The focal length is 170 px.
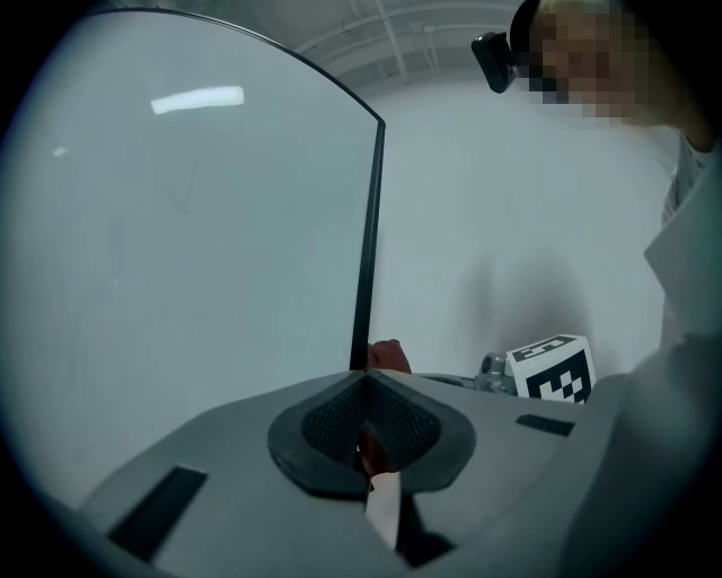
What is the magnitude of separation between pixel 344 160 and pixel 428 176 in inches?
16.14

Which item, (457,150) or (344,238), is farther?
(457,150)

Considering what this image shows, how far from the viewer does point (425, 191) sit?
45.2 centimetres

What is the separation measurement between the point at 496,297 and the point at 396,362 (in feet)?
0.989

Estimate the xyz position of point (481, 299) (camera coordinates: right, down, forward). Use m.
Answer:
(0.253, 0.027, 0.325)

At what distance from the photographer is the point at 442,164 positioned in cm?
45.8

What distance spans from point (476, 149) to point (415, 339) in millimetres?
653

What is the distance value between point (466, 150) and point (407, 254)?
0.457 m

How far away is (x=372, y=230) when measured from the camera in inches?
7.89

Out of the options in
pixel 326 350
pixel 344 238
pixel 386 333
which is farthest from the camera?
pixel 386 333

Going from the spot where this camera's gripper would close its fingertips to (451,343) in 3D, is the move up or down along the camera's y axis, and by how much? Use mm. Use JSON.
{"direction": "down", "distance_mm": 65}

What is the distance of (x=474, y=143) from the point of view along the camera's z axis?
1.424 ft

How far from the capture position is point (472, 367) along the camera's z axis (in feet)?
0.969

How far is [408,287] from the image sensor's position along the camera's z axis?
396mm

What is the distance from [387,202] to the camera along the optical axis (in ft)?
1.614

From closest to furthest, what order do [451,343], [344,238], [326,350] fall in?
[326,350] → [344,238] → [451,343]

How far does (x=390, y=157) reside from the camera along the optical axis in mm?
554

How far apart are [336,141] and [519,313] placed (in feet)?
1.475

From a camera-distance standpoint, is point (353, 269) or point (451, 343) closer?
point (353, 269)

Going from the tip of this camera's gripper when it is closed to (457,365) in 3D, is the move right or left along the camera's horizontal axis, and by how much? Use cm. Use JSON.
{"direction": "right", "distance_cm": 18.6}

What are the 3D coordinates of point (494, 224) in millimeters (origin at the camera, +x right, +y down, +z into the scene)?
(328, -159, 351)

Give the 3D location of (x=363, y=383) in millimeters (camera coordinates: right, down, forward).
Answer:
(0, 59, 96)

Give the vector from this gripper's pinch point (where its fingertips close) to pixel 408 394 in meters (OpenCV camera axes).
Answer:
(0.014, -0.002, -0.038)

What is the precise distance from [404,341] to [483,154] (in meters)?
0.647

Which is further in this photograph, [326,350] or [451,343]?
[451,343]

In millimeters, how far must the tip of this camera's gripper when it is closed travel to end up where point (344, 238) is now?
123

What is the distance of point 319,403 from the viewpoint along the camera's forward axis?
67mm
